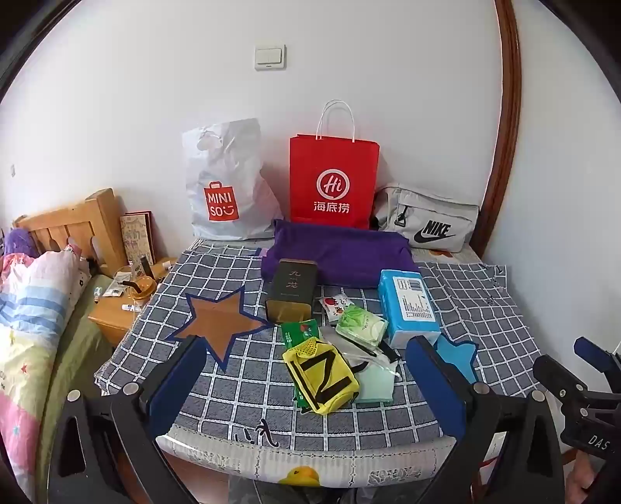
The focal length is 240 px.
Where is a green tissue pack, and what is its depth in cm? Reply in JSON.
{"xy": [361, 323], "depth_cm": 37.7}
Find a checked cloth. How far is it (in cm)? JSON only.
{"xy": [457, 309], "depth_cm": 45.3}
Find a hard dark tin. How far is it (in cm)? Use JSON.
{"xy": [294, 288], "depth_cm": 41.1}
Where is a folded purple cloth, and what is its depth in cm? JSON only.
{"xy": [337, 252], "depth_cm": 61.4}
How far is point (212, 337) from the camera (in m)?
0.383
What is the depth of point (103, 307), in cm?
60.6
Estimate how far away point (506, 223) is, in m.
0.620
